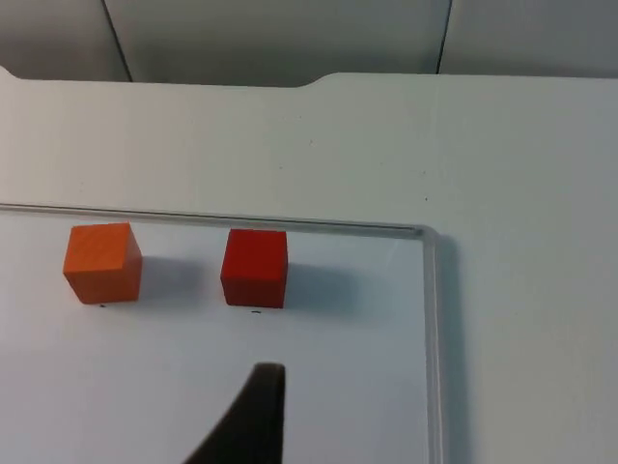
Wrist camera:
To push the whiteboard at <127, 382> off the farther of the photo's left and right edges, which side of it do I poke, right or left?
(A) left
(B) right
A

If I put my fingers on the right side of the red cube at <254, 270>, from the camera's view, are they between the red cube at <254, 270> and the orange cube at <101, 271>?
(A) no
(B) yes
A

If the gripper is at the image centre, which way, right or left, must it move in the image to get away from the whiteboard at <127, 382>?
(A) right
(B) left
A

